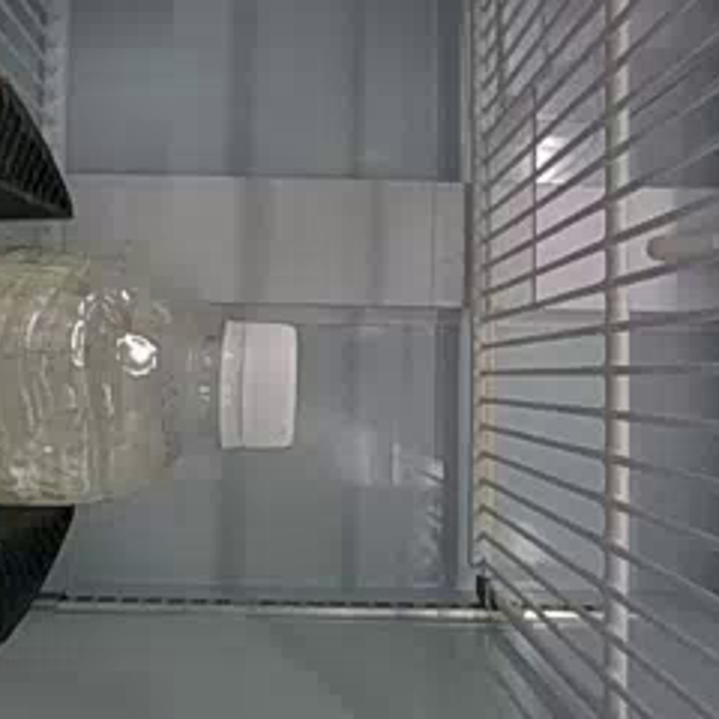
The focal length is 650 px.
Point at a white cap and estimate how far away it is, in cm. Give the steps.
Position in the image: (262, 346)
Edge pixels: (257, 325), (257, 447)
Size in pixels = 447 − 325 = 122 px
Actual size ≈ 2.9 cm
Distance from the camera = focal length × actual size ÷ size in pixels = 650 × 2.9 ÷ 122 = 15.5 cm
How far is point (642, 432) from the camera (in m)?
0.438
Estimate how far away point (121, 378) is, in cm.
14.6
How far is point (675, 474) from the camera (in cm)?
21.3
